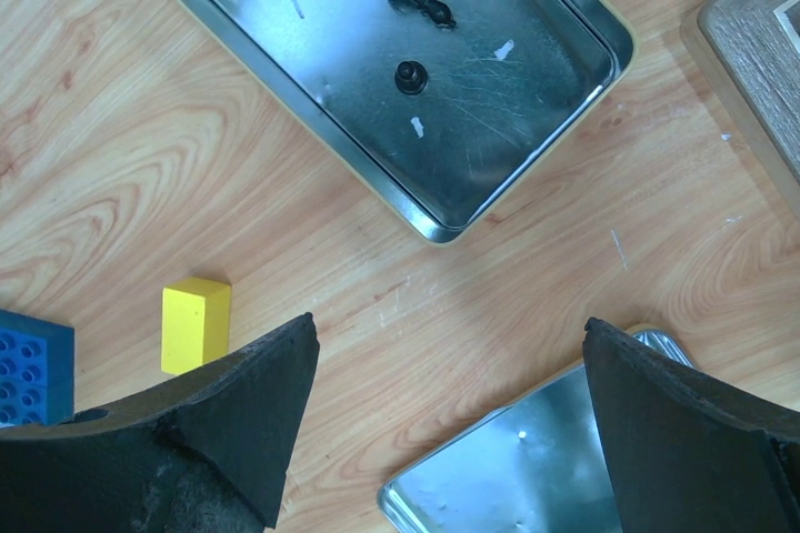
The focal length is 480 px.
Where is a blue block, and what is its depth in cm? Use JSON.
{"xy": [35, 343], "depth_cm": 27.7}
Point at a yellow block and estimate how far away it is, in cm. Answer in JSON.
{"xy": [195, 313], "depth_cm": 25.3}
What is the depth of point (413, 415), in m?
0.280
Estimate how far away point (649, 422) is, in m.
0.100
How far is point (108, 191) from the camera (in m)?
0.270
